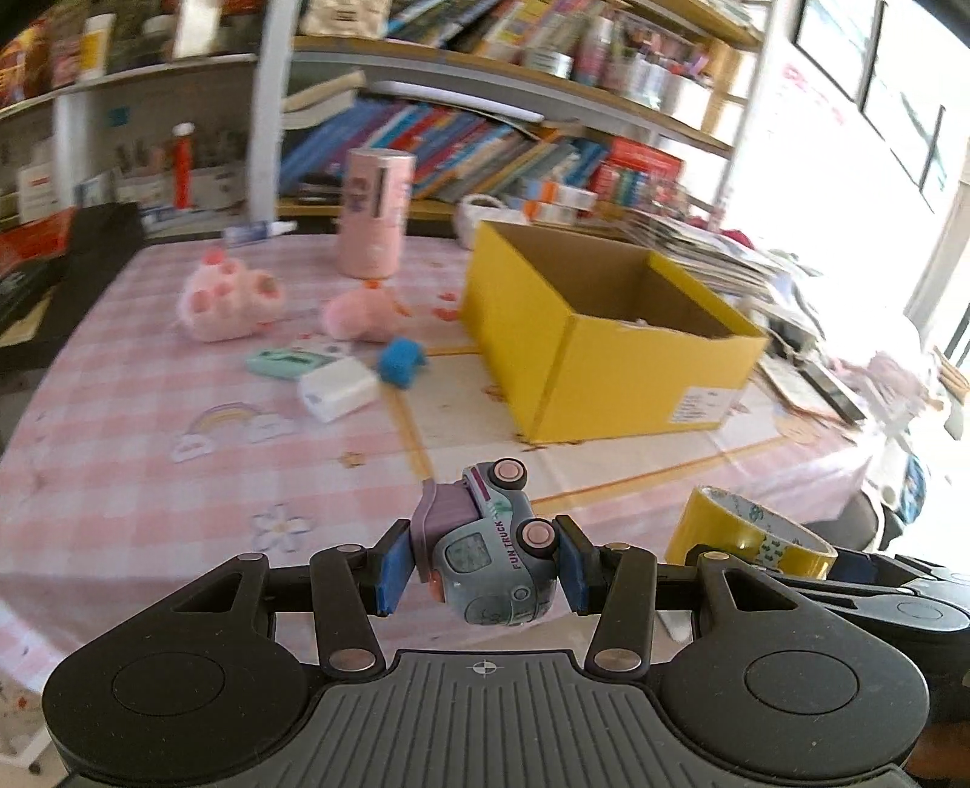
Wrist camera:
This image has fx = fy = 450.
<question>Taking x to grow rightward, would the offset dx = x_centre - x_object for the pink plush paw toy @ (227, 299) be positive or negative?
A. negative B. positive</question>
<answer>B</answer>
<question>In an unaltered print of this photo, which half, right or left, should you tell a friend to check for the pink plush paw toy @ (227, 299)?
A. left B. right</question>
<answer>A</answer>
